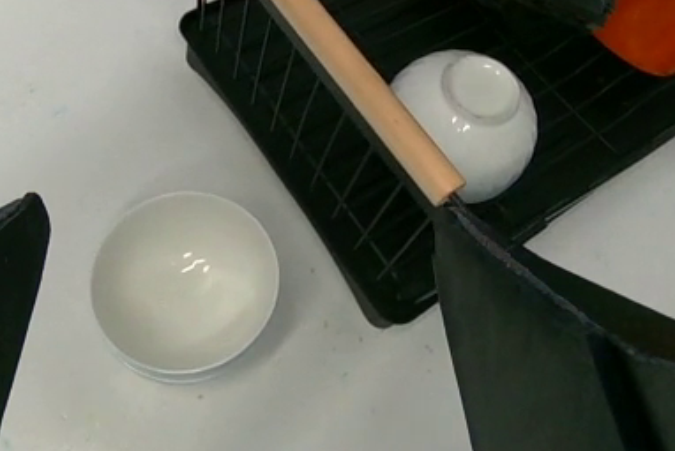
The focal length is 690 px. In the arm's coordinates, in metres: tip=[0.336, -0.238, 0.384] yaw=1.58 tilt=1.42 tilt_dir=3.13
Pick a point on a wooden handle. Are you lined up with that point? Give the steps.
Wooden handle: at (416, 151)
Where the gripper would land if it went straight down: (195, 439)
Gap right in the image ≈ 0.090 m
Gap up in the image ≈ 0.098 m
Image right, in the arm's axes = (cos(yaw), sin(yaw)) = (cos(1.58), sin(1.58)) = (-0.009, 1.000)
Image up, in the arm's axes = (-sin(yaw), cos(yaw)) = (-1.000, -0.009)
Move = gap right × image right + gap up × image up = 0.090 × (-0.009, 1.000) + 0.098 × (-1.000, -0.009) = (-0.099, 0.089) m
Target = tip + move = (0.336, -0.238) + (-0.099, 0.089) = (0.237, -0.149) m
Length of the move = √((-0.099)² + 0.089²) = 0.133 m
Lined up (within 0.02 m)? 0.133 ≥ 0.02, so no
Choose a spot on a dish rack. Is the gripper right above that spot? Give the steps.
Dish rack: at (290, 71)
Where the gripper would land if it went straight down: (195, 439)
Gap right in the image ≈ 0.061 m
Gap up in the image ≈ 0.277 m
Image right, in the arm's axes = (cos(yaw), sin(yaw)) = (cos(1.58), sin(1.58)) = (-0.009, 1.000)
Image up, in the arm's axes = (-sin(yaw), cos(yaw)) = (-1.000, -0.009)
Move = gap right × image right + gap up × image up = 0.061 × (-0.009, 1.000) + 0.277 × (-1.000, -0.009) = (-0.278, 0.059) m
Target = tip + move = (0.336, -0.238) + (-0.278, 0.059) = (0.058, -0.179) m
Length of the move = √((-0.278)² + 0.059²) = 0.284 m
Lined up (within 0.02 m)? 0.284 ≥ 0.02, so no
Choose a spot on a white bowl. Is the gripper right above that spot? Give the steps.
White bowl: at (184, 275)
Where the gripper would land if it went straight down: (195, 439)
Gap right in the image ≈ -0.014 m
Gap up in the image ≈ 0.100 m
Image right, in the arm's axes = (cos(yaw), sin(yaw)) = (cos(1.58), sin(1.58)) = (-0.009, 1.000)
Image up, in the arm's axes = (-sin(yaw), cos(yaw)) = (-1.000, -0.009)
Move = gap right × image right + gap up × image up = -0.014 × (-0.009, 1.000) + 0.100 × (-1.000, -0.009) = (-0.100, -0.015) m
Target = tip + move = (0.336, -0.238) + (-0.100, -0.015) = (0.236, -0.253) m
Length of the move = √((-0.100)² + (-0.015)²) = 0.101 m
Lined up (within 0.02 m)? 0.101 ≥ 0.02, so no
